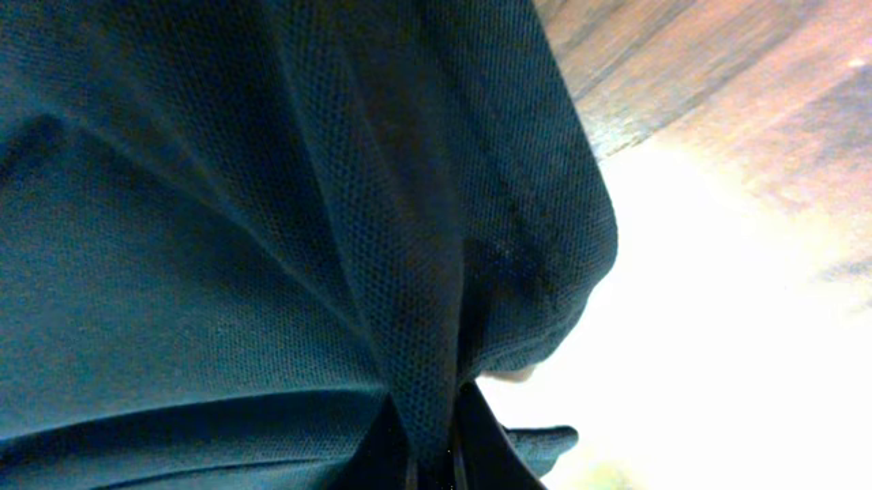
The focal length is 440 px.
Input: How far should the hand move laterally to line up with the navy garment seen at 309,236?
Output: About 2.8 cm left.
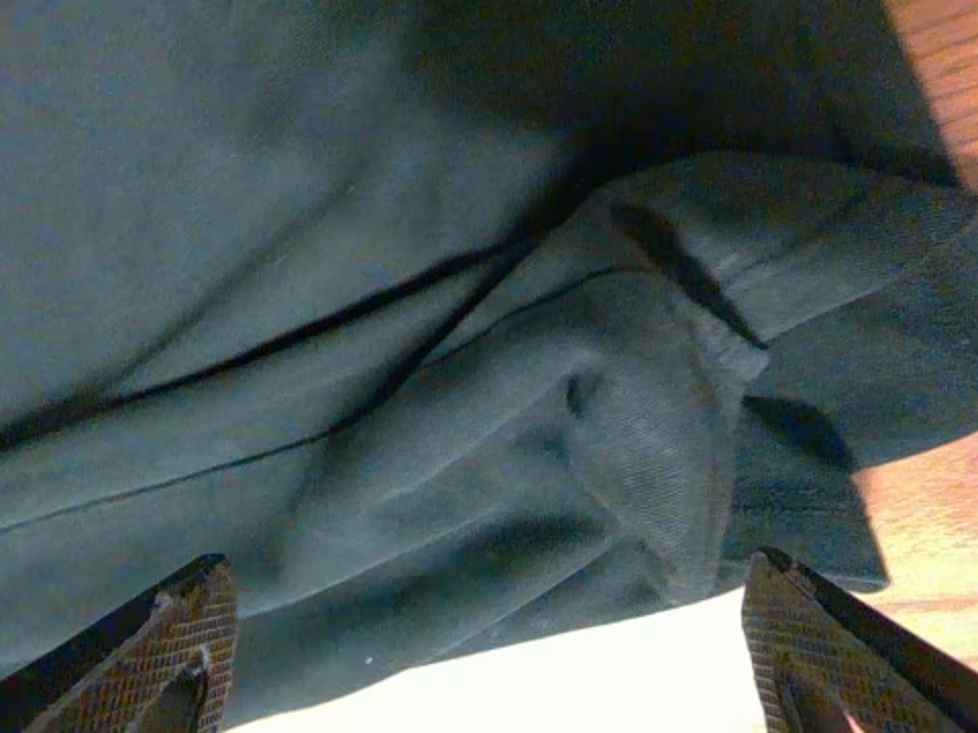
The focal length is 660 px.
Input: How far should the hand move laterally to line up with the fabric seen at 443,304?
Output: About 1.1 cm left.
